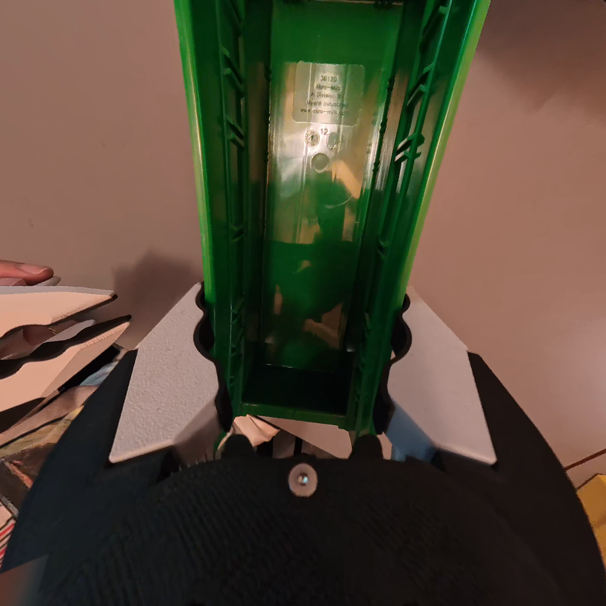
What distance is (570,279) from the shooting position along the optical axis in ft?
0.925

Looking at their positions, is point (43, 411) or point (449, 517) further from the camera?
point (43, 411)

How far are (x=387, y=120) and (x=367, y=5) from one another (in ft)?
0.187

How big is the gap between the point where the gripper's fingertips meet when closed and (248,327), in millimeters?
53

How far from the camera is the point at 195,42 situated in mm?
90

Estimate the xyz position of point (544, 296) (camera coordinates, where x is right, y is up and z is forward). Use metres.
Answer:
(0.279, 0.007, 0.294)

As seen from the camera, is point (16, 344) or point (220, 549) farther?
point (16, 344)

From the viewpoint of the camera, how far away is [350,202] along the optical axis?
0.563 ft

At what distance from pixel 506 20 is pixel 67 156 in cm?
43.4

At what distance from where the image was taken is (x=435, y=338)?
91 millimetres

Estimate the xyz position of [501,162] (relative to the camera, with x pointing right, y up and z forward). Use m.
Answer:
(0.188, 0.134, 0.242)

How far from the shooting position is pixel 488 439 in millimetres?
60

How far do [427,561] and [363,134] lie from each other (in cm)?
18.9

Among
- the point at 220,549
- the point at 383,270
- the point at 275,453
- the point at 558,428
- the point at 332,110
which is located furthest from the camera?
the point at 275,453

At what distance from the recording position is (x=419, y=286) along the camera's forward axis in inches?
12.02

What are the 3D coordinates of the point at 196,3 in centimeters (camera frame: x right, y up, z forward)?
(-3.7, 10.5, 8.9)

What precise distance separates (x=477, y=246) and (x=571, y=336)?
0.175 m

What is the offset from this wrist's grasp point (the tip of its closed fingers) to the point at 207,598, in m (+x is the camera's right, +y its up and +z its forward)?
(-0.014, -0.057, -0.116)

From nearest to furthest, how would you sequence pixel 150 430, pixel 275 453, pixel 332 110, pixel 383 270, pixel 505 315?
pixel 150 430 < pixel 383 270 < pixel 332 110 < pixel 505 315 < pixel 275 453

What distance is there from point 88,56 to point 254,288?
287mm

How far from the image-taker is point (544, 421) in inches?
14.87

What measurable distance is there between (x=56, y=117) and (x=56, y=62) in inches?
1.90

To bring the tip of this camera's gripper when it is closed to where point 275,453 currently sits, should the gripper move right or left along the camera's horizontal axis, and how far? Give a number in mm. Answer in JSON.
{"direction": "left", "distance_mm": 66}

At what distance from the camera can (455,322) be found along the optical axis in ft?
1.052

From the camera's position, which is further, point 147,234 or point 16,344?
point 147,234

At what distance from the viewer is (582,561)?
4.3cm

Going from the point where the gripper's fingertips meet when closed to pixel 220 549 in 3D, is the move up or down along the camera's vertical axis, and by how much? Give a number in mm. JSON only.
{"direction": "down", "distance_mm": 54}
